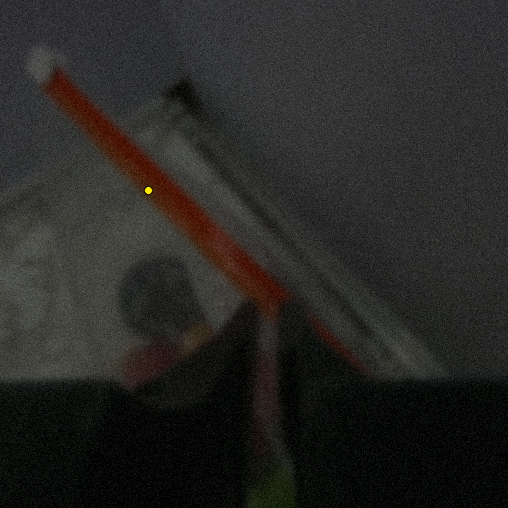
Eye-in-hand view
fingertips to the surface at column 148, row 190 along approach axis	3.8cm
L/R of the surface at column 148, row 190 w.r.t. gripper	Left
